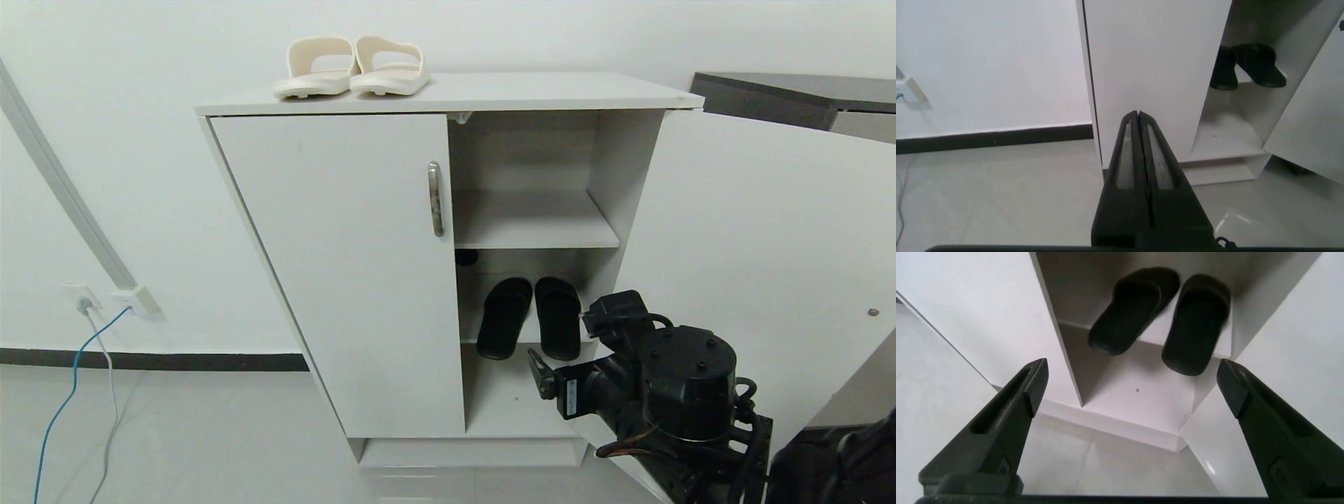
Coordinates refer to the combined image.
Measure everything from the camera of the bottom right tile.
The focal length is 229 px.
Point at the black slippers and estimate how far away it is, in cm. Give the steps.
Pixel: (1197, 322)
Edges: (1173, 316), (1220, 334)
Size in pixels = √((1220 - 1173)² + (334 - 316)²) = 50 px
Actual size ≈ 8.4 cm
Distance from the camera = focal length × actual size / size in pixels = 229 × 8.4 / 50 = 38.5 cm
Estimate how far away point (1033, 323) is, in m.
0.331
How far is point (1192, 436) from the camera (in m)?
0.472
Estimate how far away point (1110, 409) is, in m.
0.577
